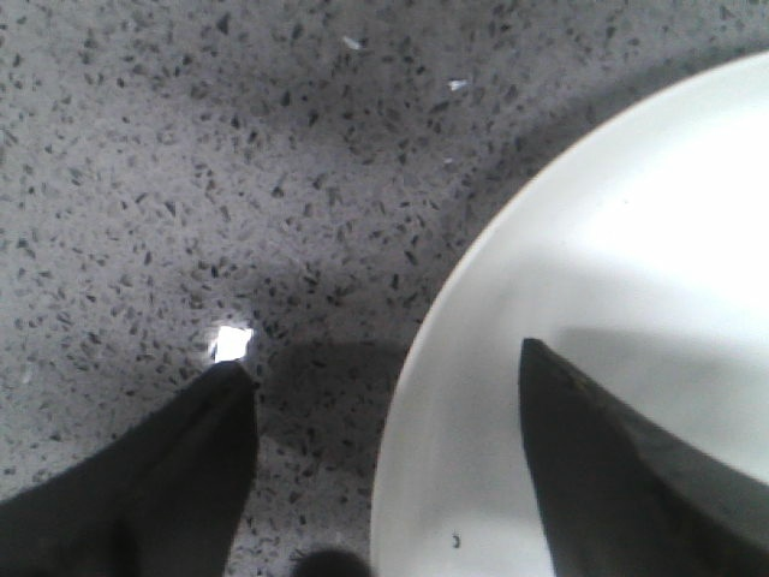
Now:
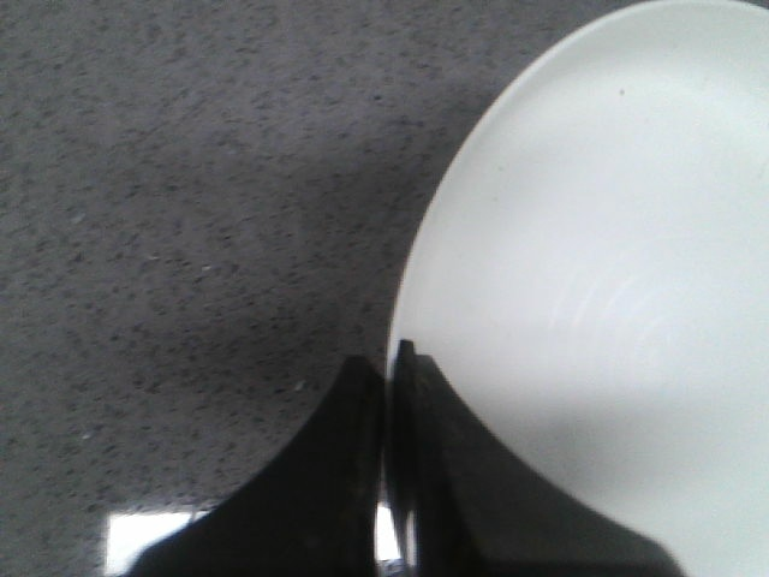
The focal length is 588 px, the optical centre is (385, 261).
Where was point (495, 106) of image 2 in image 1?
moved
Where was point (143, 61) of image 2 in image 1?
out of view
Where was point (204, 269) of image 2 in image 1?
[453, 88]
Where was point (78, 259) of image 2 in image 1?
[222, 25]
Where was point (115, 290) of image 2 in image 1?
[283, 100]
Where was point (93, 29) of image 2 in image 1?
out of view
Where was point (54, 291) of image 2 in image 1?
[174, 83]
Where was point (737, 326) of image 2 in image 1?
out of view
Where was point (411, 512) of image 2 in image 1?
on the gripper
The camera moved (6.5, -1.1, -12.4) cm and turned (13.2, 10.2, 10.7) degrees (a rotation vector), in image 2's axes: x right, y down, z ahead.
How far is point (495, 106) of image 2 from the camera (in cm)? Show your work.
In image 1: it moved, so can't triangulate
Depth ≈ 13.8 cm
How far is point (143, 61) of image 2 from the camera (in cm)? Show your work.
In image 1: out of view, so can't triangulate
Depth ≈ 26.9 cm
